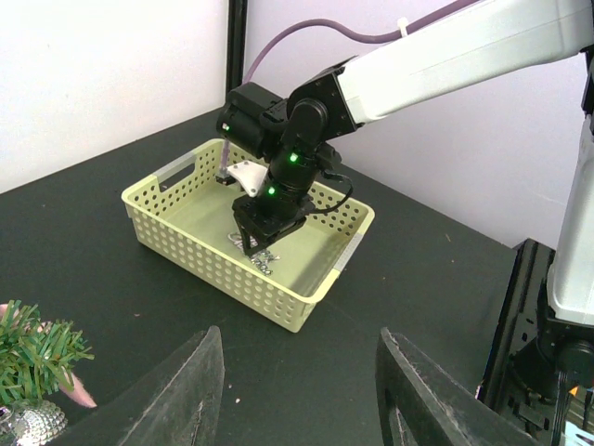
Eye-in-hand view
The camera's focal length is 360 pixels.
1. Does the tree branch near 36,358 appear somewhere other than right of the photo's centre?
yes
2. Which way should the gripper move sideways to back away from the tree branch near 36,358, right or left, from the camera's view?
right
